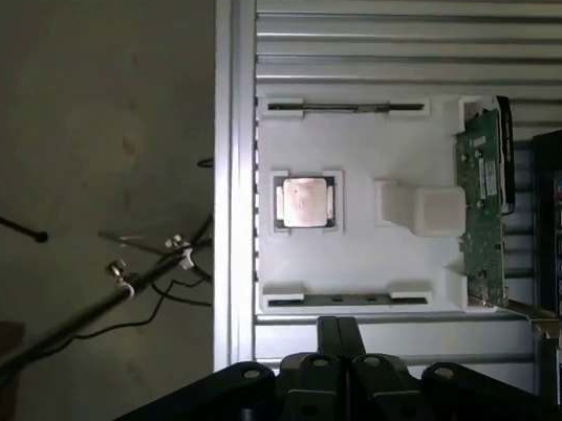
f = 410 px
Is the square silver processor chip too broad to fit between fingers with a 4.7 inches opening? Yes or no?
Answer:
no
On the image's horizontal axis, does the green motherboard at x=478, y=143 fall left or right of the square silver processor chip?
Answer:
right
